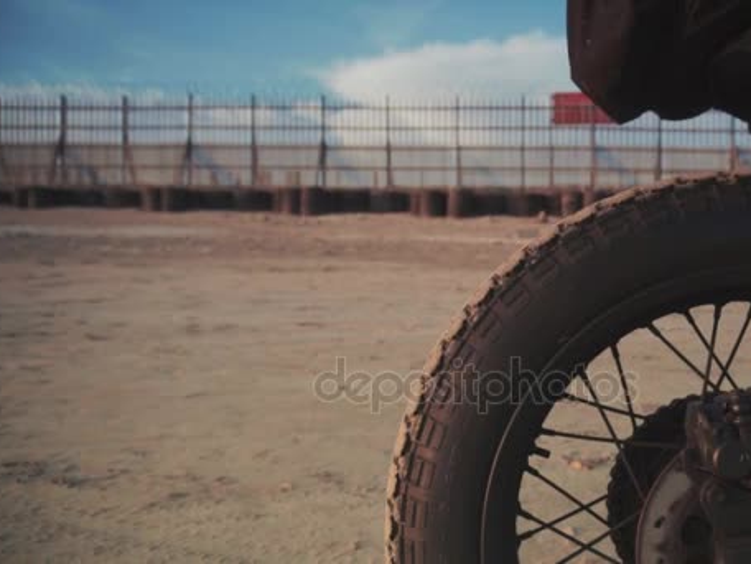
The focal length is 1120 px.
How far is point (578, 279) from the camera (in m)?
1.08
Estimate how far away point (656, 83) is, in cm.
111.4
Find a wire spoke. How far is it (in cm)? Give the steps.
Position in the image: (611, 441)
Edge pixels: (542, 432), (682, 447)
Apparent size = √((682 - 542)² + (447 - 432)²) = 141 px
True size ≈ 14.0 cm
Distance = focal length × true size / apparent size = 1120 × 14.0 / 141 = 111.2 cm
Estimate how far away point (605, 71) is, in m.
1.11
